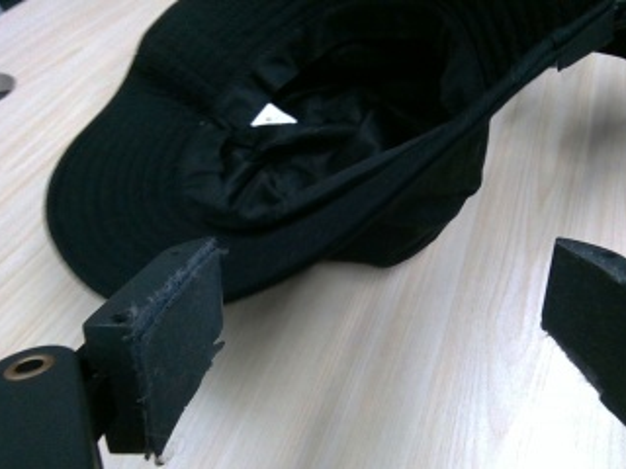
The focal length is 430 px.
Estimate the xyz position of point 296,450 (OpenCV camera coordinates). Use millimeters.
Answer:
(-8, 101, 199)

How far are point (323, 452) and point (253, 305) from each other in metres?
0.086

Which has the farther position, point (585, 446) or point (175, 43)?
point (175, 43)

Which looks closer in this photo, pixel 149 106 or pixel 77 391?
pixel 77 391

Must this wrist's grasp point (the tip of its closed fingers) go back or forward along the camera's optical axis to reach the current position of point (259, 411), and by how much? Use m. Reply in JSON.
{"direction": "forward", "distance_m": 0.098}

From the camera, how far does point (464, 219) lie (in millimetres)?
271

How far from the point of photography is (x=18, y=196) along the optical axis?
0.300 m

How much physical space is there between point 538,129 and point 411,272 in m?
0.170

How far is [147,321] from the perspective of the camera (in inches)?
2.70

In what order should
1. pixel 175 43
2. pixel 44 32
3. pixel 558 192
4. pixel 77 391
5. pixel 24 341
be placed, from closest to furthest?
pixel 77 391 < pixel 24 341 < pixel 558 192 < pixel 175 43 < pixel 44 32

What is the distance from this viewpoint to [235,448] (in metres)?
0.202

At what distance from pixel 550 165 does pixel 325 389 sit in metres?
0.225

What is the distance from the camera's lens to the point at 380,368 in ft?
0.718

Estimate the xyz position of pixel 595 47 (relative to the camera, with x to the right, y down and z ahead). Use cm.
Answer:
(18.9, -12.5, 26.8)

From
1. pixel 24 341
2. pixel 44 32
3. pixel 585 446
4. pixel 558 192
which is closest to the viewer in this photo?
pixel 585 446

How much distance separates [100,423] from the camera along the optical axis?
0.067 meters

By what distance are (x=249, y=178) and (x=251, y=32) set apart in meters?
0.108

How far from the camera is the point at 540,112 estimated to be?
0.328m

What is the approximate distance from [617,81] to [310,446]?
1.260ft

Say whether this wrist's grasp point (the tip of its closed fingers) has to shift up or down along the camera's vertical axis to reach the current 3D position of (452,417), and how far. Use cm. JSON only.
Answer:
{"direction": "down", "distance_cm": 8.2}

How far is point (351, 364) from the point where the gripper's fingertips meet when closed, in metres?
0.124

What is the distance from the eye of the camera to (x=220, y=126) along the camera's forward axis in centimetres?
31.5

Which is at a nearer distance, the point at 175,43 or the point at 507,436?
the point at 507,436

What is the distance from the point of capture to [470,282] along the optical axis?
24.4 centimetres

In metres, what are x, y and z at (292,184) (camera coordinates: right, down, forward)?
(-0.013, -0.033, 0.284)

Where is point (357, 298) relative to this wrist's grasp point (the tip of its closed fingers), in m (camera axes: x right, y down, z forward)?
(0.007, 0.029, 0.131)

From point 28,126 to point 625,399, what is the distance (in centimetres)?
40.0
